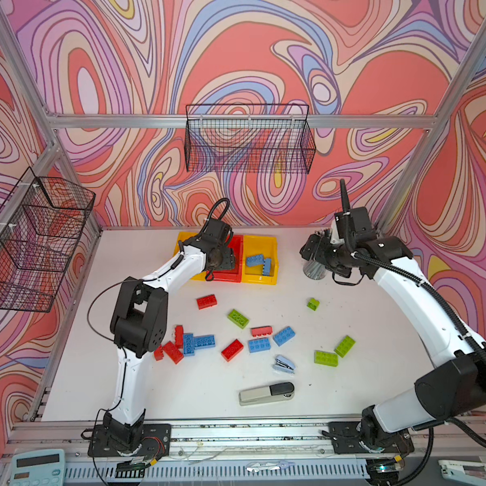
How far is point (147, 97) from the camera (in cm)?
90.1
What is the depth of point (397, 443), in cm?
73.5
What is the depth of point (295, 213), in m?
1.23
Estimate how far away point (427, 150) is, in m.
1.00
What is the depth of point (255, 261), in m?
1.09
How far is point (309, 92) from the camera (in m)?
0.90
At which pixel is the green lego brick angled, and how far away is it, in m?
(346, 344), 0.901 m
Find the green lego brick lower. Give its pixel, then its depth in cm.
(329, 359), 86.7 cm
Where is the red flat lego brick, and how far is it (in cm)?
(258, 331), 92.5 cm
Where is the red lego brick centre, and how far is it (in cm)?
(229, 352), 87.8 cm
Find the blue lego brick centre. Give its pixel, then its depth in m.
(259, 344), 0.902 m
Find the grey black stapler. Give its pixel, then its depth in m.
(284, 390), 0.780 m
